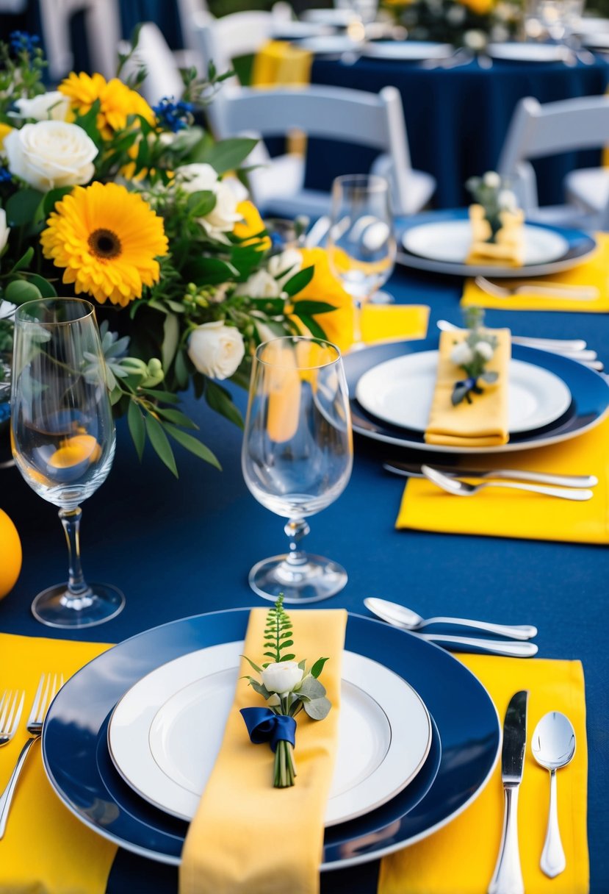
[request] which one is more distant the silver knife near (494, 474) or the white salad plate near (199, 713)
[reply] the silver knife
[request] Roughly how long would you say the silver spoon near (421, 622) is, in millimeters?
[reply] 130 mm
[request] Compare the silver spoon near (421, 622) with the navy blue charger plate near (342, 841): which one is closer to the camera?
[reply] the navy blue charger plate
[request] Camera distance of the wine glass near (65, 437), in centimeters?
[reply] 111.1 cm
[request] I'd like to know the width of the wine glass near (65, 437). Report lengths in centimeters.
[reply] 7.5 cm
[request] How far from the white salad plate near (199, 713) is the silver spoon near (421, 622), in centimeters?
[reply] 20.7 cm
